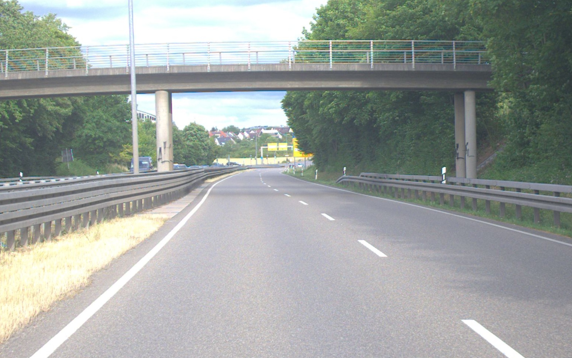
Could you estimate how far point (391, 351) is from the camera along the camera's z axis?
395 inches

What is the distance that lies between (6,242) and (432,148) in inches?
2282

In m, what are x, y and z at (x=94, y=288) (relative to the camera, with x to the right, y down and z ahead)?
(-2.24, 1.27, 14.82)

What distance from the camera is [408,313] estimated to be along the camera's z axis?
1248 cm

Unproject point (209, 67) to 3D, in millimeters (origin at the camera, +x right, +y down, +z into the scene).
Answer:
(-3401, -4905, 56164)

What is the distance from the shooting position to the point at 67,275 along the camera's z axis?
51.1 feet

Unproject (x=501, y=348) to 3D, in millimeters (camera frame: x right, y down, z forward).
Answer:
(1735, 1354, 10239)

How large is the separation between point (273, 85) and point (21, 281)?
42844 millimetres

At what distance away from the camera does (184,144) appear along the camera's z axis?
60837 millimetres

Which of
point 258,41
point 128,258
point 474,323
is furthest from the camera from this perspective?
point 258,41

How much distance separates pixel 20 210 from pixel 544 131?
30938 mm

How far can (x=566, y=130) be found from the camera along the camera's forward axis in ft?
147

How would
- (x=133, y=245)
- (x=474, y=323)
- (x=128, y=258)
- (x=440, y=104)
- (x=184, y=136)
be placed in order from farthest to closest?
1. (x=440, y=104)
2. (x=184, y=136)
3. (x=133, y=245)
4. (x=128, y=258)
5. (x=474, y=323)

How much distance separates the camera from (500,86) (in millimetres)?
57130

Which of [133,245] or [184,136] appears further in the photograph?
[184,136]

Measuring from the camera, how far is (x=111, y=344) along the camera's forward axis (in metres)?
10.5

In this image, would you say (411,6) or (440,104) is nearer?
(411,6)

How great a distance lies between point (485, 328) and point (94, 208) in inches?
674

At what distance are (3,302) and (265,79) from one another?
4506 cm

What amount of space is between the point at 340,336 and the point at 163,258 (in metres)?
9.06

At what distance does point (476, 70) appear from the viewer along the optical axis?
55.6 m

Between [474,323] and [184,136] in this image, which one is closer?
[474,323]

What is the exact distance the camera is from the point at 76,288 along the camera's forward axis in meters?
14.5
